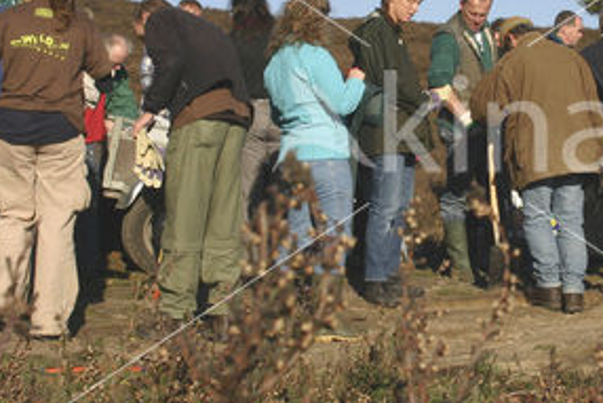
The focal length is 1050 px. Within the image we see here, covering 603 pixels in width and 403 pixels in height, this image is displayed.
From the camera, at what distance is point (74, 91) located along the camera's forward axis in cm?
625

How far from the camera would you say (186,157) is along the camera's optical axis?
625 centimetres

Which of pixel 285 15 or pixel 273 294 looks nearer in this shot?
pixel 273 294

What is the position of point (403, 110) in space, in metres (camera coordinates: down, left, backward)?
(-0.66, -0.74, -7.65)

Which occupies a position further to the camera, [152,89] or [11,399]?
[152,89]

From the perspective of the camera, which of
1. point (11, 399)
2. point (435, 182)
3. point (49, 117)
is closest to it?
point (11, 399)

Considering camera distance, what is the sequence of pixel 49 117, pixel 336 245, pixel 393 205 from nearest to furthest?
pixel 336 245 → pixel 49 117 → pixel 393 205

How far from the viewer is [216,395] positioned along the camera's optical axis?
8.06ft

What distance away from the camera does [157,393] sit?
13.0 ft

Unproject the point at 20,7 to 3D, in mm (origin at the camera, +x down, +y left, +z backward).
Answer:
(-1088, 1554, -6080)

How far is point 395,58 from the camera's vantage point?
298 inches

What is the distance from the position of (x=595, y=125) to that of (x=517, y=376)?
7.92 feet

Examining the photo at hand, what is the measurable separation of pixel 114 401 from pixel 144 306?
2.69 m

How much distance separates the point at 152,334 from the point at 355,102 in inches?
85.2

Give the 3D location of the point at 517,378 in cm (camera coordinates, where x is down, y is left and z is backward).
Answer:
(87, -106, -514)

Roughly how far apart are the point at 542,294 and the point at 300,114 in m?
2.04

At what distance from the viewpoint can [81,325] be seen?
6.77m

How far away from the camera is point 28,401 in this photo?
4.30m

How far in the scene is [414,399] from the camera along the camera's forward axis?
106 inches

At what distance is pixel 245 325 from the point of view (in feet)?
8.00

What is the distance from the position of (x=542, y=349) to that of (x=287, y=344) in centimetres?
369

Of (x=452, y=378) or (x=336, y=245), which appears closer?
(x=336, y=245)

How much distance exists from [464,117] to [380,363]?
3040mm
